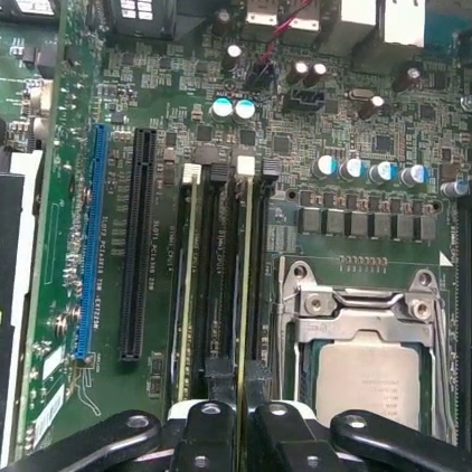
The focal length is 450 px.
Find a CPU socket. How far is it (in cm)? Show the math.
Location: (367, 349)
Endpoints: (276, 343), (445, 355)
Apparent span = √((445 − 276)² + (355 − 343)²) = 169 px
Real span ≈ 7.3 cm
Depth = focal length × real span / apparent span = 450 × 7.3 / 169 = 19.4 cm
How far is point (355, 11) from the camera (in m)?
0.17
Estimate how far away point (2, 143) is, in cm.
17.7
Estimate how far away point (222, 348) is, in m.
0.17
